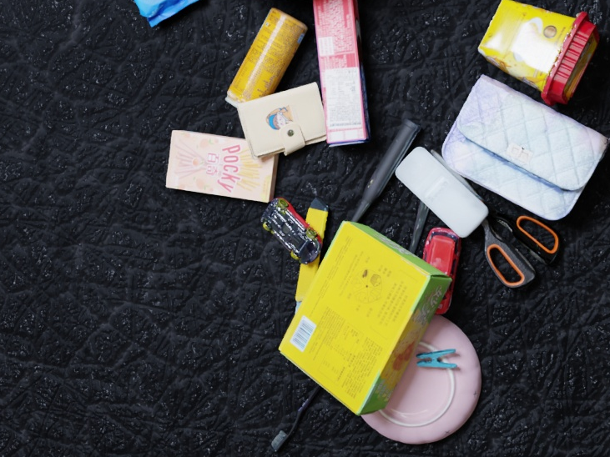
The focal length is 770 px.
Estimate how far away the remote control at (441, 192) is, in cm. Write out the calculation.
Opposite edges: (406, 156), (479, 225)
Real span across the line of sight: about 13.8 cm
Apparent span = sqrt((479 - 406)^2 + (225 - 156)^2) = 100 px
Depth = focal length * real span / apparent span = 770 * 13.8 / 100 = 106.3 cm
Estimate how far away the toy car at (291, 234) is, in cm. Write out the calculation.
Opposite edges: (267, 206), (317, 257)
Real span across the line of sight: about 10.1 cm
Apparent span = sqrt((317 - 267)^2 + (257 - 206)^2) = 71 px
Depth = focal length * real span / apparent span = 770 * 10.1 / 71 = 109.5 cm
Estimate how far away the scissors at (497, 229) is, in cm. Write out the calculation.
Opposite edges: (431, 152), (559, 237)
Real span across the line of sight: about 21.1 cm
Apparent span = sqrt((559 - 431)^2 + (237 - 152)^2) = 154 px
Depth = focal length * real span / apparent span = 770 * 21.1 / 154 = 105.5 cm
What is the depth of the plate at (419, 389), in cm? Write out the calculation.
Opposite edges: (465, 333), (388, 439)
Real span across the line of sight: about 18.2 cm
Apparent span = sqrt((465 - 388)^2 + (439 - 333)^2) = 131 px
Depth = focal length * real span / apparent span = 770 * 18.2 / 131 = 107.0 cm
